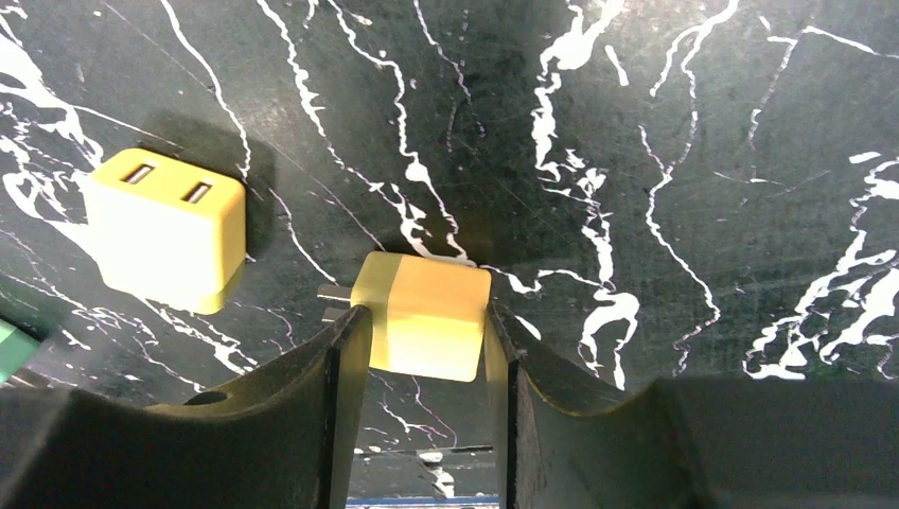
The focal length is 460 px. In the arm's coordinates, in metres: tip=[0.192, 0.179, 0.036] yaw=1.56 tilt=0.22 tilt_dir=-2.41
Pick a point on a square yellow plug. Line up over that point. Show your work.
Square yellow plug: at (166, 207)
Where the gripper would land: (426, 313)
Offset right in the picture ≈ -0.075 m
Offset up in the picture ≈ 0.035 m
Picture right, in the arm's axes = (cos(yaw), sin(yaw)) = (cos(1.56), sin(1.56)) = (0.011, 1.000)
Picture up, in the arm's axes = (-sin(yaw), cos(yaw)) = (-1.000, 0.011)
Move = offset right * picture right + offset up * picture up = -0.075 * (0.011, 1.000) + 0.035 * (-1.000, 0.011) = (-0.036, -0.075) m
New position = tip + move = (0.192, 0.179) + (-0.036, -0.075) = (0.156, 0.104) m
Length of the move = sqrt((-0.036)^2 + (-0.075)^2) = 0.083 m
Lined up already (within 0.02 m)? 0.083 >= 0.02, so no
